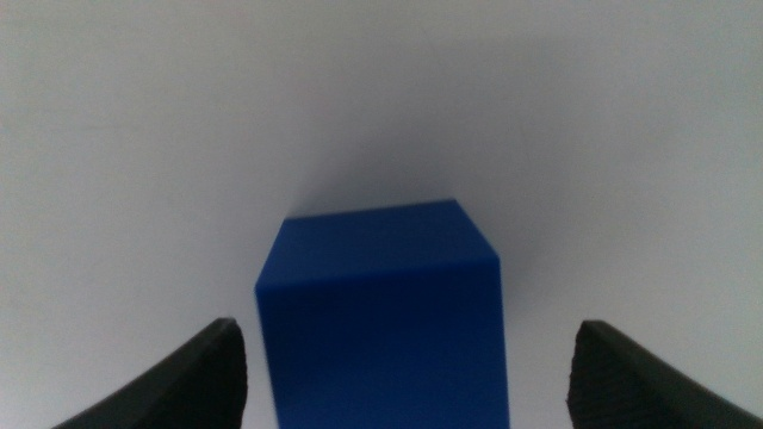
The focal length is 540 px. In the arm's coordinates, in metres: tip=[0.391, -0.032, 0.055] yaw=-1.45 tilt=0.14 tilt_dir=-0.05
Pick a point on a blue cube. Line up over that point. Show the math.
Blue cube: at (382, 316)
Going straight down, the gripper lands at: (410, 349)
Gap right in the image ~ -0.006 m
Gap up in the image ~ 0.008 m
Image right, in the arm's axes = (cos(yaw), sin(yaw)) = (cos(-1.45), sin(-1.45)) = (0.121, -0.993)
Image up, in the arm's axes = (-sin(yaw), cos(yaw)) = (0.993, 0.121)
Move = gap right * image right + gap up * image up = -0.006 * (0.121, -0.993) + 0.008 * (0.993, 0.121) = (0.007, 0.007) m
Target = tip + move = (0.391, -0.032) + (0.007, 0.007) = (0.398, -0.025) m
Length of the move = sqrt(0.007**2 + 0.007**2) = 0.010 m
Lined up before moving (within 0.02 m)? 0.010 < 0.02, so yes
